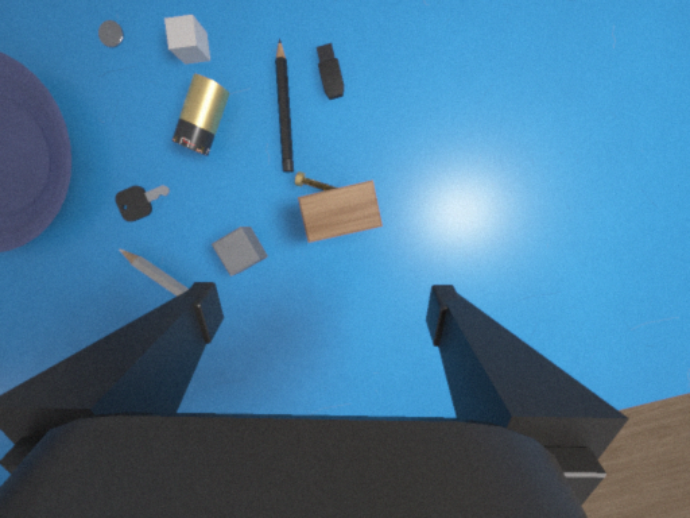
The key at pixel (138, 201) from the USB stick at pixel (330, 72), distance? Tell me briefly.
Around 18.3 centimeters, point to point.
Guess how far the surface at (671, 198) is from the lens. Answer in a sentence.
The depth is 23.2 centimeters.
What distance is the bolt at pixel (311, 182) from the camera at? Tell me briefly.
Somewhere near 23.6 centimeters.
